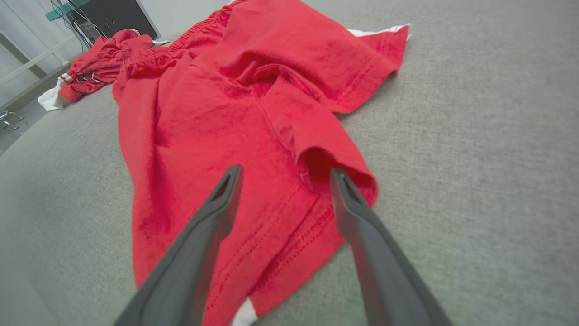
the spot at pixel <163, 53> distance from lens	265 mm
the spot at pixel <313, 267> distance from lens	99 mm
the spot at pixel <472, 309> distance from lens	77 mm
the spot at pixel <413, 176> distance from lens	112 mm
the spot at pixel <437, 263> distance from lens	88 mm
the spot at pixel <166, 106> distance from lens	177 mm
